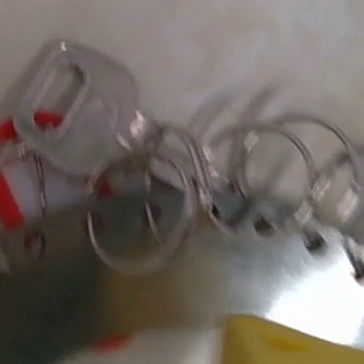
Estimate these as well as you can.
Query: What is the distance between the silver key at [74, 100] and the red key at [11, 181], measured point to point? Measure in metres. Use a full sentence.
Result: The distance separating the silver key at [74, 100] and the red key at [11, 181] is roughly 0.020 m.
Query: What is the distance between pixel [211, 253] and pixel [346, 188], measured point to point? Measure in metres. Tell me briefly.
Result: The distance separating pixel [211, 253] and pixel [346, 188] is roughly 0.032 m.
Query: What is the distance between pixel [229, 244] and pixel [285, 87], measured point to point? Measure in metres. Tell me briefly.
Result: The distance separating pixel [229, 244] and pixel [285, 87] is roughly 0.035 m.
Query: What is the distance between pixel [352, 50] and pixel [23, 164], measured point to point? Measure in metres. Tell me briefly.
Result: The distance separating pixel [352, 50] and pixel [23, 164] is roughly 0.074 m.
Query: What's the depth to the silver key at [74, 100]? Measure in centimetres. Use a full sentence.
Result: Relative to the camera, the silver key at [74, 100] sits at a depth of 11.6 cm.
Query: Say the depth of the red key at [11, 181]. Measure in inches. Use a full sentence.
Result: From the lens, the red key at [11, 181] is about 4.5 in away.
